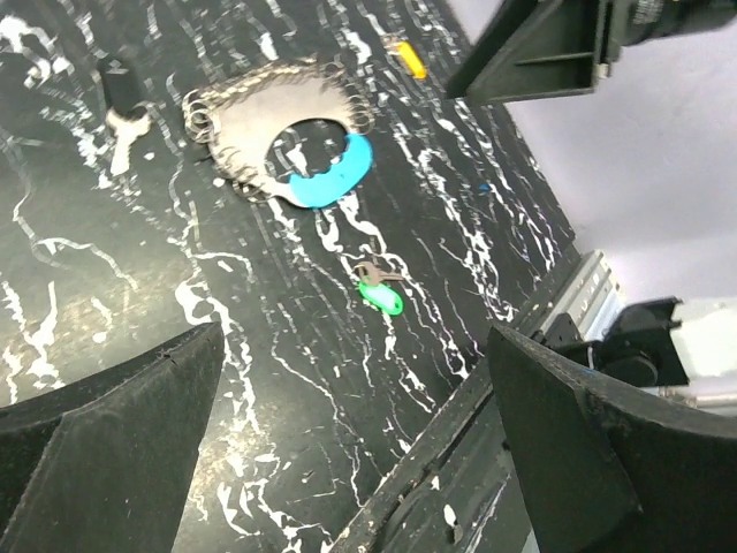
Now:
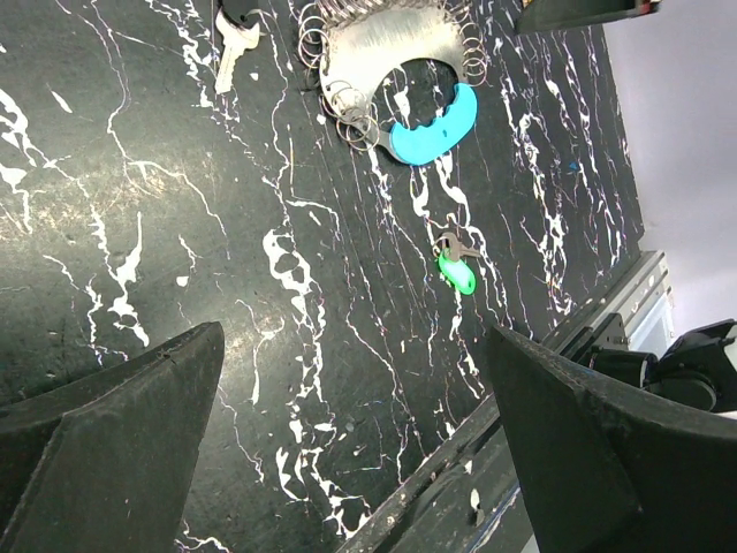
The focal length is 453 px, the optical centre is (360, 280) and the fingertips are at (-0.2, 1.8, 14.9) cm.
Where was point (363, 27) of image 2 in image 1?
[245, 103]
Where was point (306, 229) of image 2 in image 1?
[218, 277]
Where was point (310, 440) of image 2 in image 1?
[252, 473]
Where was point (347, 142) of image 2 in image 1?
[246, 198]
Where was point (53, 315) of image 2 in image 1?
out of view
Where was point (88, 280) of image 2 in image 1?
[5, 348]
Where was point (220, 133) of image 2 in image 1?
[121, 206]
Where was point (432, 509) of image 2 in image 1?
[403, 531]
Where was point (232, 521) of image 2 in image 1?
out of view
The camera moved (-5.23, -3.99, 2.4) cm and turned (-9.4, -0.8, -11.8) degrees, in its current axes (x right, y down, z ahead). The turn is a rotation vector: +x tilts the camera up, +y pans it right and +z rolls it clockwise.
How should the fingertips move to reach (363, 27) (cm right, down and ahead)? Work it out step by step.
Match in image 1: (245, 103)
Lens distortion: small
Corrected for the turn = (245, 103) rotated by (9.4, 0.8, 11.8) degrees = (292, -10)
Disparity in x = 292 - 363 = -71 px
Pixels from centre = 292 - 360 = -68 px
Depth = (focal length * move right - pixels from centre * move ahead) / disparity = (453 * (-5.23) - (-68) * 2.4) / (-71) = (-2369.19 - (-163.2)) / (-71) = -2205.99 / (-71) = 31.1 cm
Right of the camera: about 0.2 cm
Down from the camera: about -17.6 cm
Offset = (right, down, depth) - fingertips = (0.2, -17.6, 31.1) - (-0.2, 1.8, 14.9) = (0.4, -19.4, 16.2) cm
Between the fingers? no
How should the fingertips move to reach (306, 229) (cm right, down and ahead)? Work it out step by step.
Match in image 1: (218, 277)
Lens distortion: small
Corrected for the turn = (218, 277) rotated by (9.4, 0.8, 11.8) degrees = (234, 174)
Disparity in x = 234 - 306 = -72 px
Pixels from centre = 234 - 360 = -126 px
Depth = (focal length * move right - pixels from centre * move ahead) / disparity = (453 * (-5.23) - (-126) * 2.4) / (-72) = (-2369.19 - (-302.4)) / (-72) = -2066.79 / (-72) = 28.7 cm
Right of the camera = (x - centre x) * depth / focal length = (306 - 360) * 28.7 / 453 = -3.4 cm
Down from the camera = (y - centre y) * depth / focal length = (229 - 280) * 28.7 / 453 = -3.2 cm
Offset = (right, down, depth) - fingertips = (-3.4, -3.2, 28.7) - (-0.2, 1.8, 14.9) = (-3.2, -5.0, 13.8) cm
Between the fingers? no
